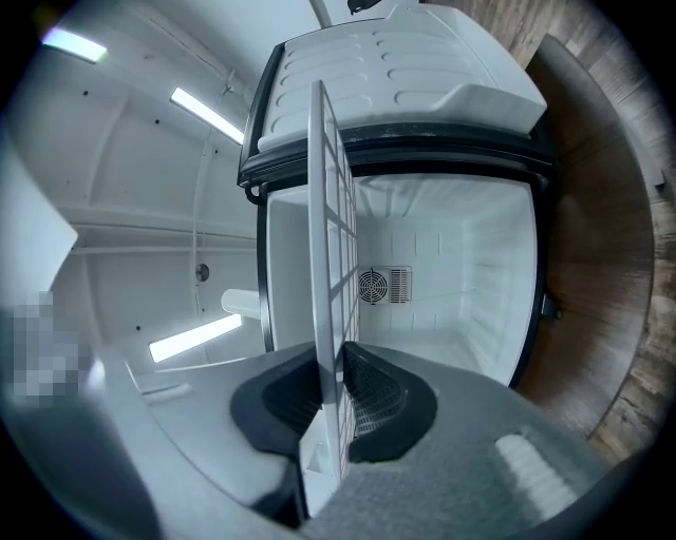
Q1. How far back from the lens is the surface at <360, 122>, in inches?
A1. Around 5.4 in

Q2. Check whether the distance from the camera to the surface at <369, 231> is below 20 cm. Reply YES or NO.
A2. NO

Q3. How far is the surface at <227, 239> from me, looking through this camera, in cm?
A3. Around 225.0 cm

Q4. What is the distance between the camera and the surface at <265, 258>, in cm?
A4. Around 24.0 cm

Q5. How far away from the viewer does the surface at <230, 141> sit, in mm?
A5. Around 2005 mm

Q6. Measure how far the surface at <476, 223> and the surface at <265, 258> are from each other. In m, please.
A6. Around 0.424 m

